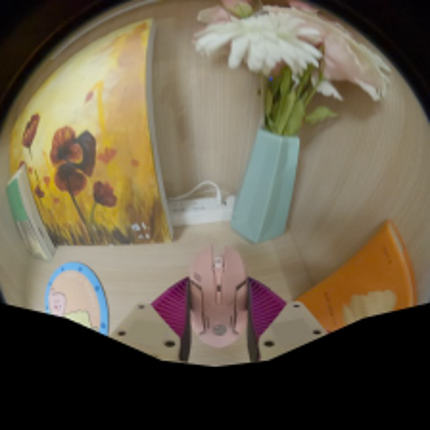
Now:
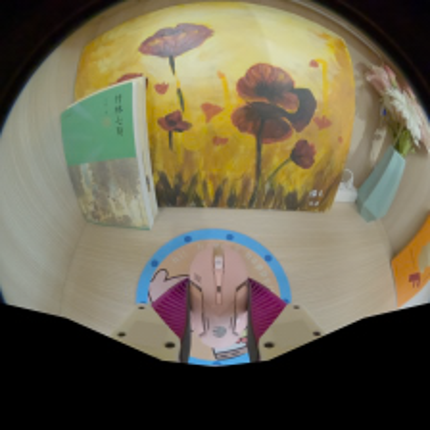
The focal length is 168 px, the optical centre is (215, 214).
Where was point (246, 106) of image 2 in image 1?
[57, 171]
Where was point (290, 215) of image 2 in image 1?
[128, 249]
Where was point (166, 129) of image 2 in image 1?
[37, 197]
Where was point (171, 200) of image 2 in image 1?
[56, 241]
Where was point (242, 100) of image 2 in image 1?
[55, 168]
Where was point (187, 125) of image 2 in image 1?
[43, 193]
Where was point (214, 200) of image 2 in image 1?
[73, 240]
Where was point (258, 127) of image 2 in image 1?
[67, 185]
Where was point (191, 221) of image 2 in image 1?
[66, 256]
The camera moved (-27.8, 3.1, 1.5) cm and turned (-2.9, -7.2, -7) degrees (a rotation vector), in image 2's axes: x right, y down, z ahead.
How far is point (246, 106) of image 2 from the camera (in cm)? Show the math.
In image 1: (57, 171)
Lens distortion: too large to triangulate
Depth by eye ≈ 19.0 cm
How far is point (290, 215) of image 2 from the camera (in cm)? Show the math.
In image 1: (128, 249)
Lens distortion: too large to triangulate
Depth by eye ≈ 29.5 cm
